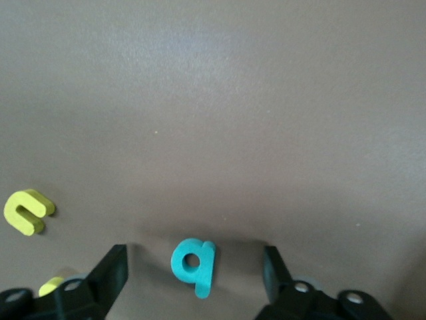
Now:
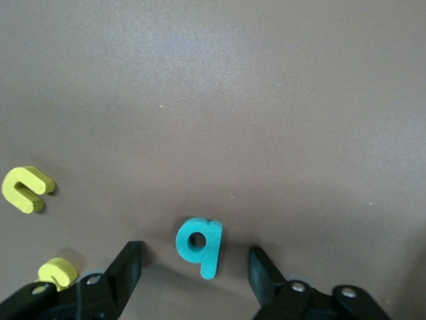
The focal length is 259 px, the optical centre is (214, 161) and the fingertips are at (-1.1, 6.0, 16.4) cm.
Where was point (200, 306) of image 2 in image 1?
out of view
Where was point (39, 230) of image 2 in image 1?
[40, 250]
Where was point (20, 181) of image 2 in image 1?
[21, 205]
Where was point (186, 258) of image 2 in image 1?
[180, 278]
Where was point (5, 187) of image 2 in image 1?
[7, 210]
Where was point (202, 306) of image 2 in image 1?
out of view
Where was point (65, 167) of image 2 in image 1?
[64, 189]
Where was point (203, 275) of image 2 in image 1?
[197, 295]
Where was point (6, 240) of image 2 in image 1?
[7, 261]
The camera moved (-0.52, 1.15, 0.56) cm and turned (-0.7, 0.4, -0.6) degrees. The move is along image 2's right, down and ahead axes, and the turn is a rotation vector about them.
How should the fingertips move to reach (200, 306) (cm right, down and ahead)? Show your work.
Same point in image 1: out of view, so can't triangulate
Depth: about 15.3 cm
Right of the camera = (x - centre x) * depth / focal length = (200 - 214) * 15.3 / 259 = -0.8 cm
Down from the camera = (y - centre y) * depth / focal length = (306 - 161) * 15.3 / 259 = 8.6 cm
Offset = (right, down, depth) - fingertips = (-0.8, 8.6, 15.3) - (-1.1, 6.0, 16.4) = (0.3, 2.6, -1.1) cm
Between the fingers? no
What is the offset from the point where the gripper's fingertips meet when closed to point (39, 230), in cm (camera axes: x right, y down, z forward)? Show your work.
Same point in image 1: (40, 250)
Lens distortion: small
Without the rotation = (40, 250) rotated by (0.7, -0.4, 0.6) degrees = (37, 245)
Disparity in y = 245 - 230 = 15 px
Pixels from centre = 245 - 161 = 84 px
Depth = (focal length * move down - pixels from centre * move ahead) / disparity = (259 * 1.15 - 84 * 0.56) / 15 = (297.85 - 47.04) / 15 = 250.81 / 15 = 16.7 cm
Right of the camera: about -11.5 cm
Down from the camera: about 4.5 cm
Offset = (right, down, depth) - fingertips = (-11.5, 4.5, 16.7) - (-1.1, 6.0, 16.4) = (-10.4, -1.5, 0.3) cm
Between the fingers? no
